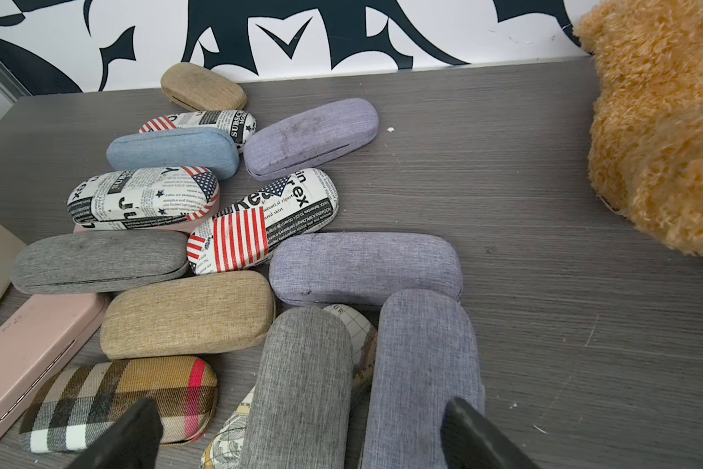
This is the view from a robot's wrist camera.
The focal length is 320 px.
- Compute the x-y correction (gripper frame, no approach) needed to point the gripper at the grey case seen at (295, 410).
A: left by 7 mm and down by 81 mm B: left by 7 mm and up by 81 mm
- A
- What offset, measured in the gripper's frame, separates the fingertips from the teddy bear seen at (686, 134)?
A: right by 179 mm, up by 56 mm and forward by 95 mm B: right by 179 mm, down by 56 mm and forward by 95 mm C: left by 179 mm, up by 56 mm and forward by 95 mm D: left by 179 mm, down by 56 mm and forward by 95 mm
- A
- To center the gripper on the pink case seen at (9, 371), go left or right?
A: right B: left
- B
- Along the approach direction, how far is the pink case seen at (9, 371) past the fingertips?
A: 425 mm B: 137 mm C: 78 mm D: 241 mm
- B
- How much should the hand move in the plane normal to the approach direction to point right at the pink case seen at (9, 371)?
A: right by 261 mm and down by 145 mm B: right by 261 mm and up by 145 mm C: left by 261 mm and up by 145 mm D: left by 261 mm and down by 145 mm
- D
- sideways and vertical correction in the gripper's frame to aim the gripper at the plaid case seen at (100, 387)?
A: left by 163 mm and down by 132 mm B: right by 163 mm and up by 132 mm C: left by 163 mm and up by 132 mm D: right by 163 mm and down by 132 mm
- A
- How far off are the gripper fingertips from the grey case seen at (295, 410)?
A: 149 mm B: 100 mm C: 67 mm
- B
